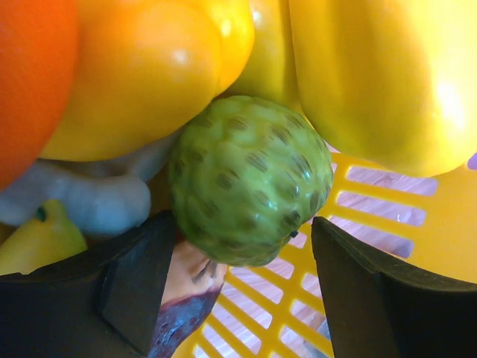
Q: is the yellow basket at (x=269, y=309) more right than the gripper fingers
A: yes
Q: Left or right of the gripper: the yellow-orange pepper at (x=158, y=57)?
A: left
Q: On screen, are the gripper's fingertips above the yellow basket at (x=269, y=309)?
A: yes
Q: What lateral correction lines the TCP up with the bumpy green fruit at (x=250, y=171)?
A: right 4 mm
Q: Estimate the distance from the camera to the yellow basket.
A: approx. 158 mm
